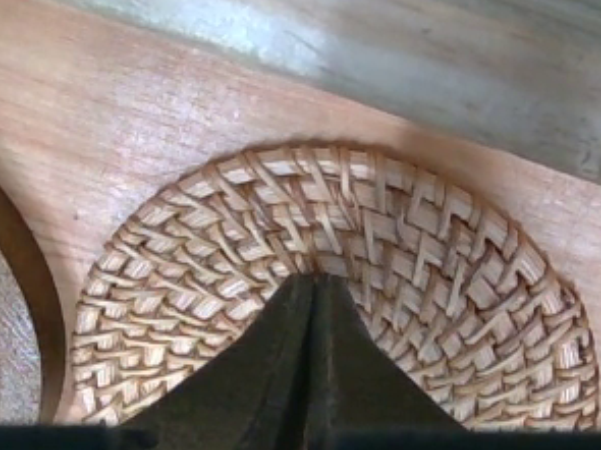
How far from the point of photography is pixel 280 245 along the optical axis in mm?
152

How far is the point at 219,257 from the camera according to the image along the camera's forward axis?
155mm

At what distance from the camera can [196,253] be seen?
156 millimetres

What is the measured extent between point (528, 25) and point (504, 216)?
0.064 meters

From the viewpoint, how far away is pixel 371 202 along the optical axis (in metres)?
0.145

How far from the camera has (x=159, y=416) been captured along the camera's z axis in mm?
84

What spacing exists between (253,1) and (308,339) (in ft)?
0.157

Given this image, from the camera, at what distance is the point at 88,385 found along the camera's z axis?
6.68 inches

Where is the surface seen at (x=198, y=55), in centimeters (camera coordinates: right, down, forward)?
(-1.8, -3.1, 14.4)

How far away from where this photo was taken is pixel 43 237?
0.537 feet

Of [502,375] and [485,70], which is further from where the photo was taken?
[502,375]

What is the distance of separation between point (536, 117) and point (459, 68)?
1.0 centimetres

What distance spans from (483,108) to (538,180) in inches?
2.33

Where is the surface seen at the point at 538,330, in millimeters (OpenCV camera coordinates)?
(45, 20, 149)

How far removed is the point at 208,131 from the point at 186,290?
0.032 m

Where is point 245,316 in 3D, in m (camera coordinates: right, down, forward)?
(-0.011, 0.018, 0.158)

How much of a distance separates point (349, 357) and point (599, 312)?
0.071 metres

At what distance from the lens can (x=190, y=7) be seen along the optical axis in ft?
0.292

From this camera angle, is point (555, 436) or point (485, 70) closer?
point (555, 436)

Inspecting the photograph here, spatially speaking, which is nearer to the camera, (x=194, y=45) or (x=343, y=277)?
(x=194, y=45)

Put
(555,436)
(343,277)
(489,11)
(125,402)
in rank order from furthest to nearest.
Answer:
1. (125,402)
2. (343,277)
3. (489,11)
4. (555,436)

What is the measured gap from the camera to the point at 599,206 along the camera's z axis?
0.142 metres

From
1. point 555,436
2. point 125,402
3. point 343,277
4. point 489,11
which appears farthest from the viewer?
point 125,402
